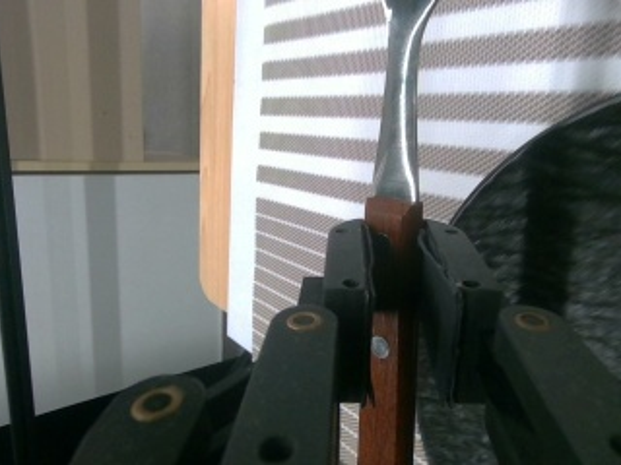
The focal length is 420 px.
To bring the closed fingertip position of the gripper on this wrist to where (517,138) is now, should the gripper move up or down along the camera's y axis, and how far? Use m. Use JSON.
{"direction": "up", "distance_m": 0.045}

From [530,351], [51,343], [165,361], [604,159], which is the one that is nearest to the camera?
[530,351]

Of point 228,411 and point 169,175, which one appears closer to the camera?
point 228,411

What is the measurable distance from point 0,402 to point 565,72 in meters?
1.382

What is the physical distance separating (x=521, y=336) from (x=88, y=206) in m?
1.314

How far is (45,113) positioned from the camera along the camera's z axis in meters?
1.147

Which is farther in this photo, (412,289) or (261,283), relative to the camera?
(261,283)

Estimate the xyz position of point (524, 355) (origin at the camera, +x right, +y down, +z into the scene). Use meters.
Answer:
(0.031, 0.018, 0.058)

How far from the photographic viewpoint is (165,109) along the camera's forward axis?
63.11 inches

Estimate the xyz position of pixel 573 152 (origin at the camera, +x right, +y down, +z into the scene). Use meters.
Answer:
(0.084, -0.026, 0.126)

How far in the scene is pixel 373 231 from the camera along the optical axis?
0.095m

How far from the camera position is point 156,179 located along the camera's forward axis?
131.3 centimetres

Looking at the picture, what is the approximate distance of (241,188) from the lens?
1.049 ft

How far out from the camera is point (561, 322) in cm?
6.5

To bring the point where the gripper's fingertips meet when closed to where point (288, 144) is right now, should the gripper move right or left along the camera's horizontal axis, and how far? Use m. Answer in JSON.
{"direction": "left", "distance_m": 0.034}

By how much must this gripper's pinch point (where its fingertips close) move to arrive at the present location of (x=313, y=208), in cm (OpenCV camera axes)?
(-1.8, -2.2, 14.8)

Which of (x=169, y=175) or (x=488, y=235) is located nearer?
(x=488, y=235)

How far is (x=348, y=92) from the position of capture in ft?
0.748

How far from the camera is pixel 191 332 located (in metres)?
1.423

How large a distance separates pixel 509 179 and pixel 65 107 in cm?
129.1

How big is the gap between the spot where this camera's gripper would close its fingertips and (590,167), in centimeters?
7.4

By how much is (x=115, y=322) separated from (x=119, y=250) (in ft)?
0.699

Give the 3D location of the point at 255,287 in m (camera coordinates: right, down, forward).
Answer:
(-0.040, 0.041, 0.321)

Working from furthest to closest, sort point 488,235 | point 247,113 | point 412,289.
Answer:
point 247,113 → point 488,235 → point 412,289

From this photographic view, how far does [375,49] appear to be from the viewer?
0.210 m

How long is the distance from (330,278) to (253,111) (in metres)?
0.244
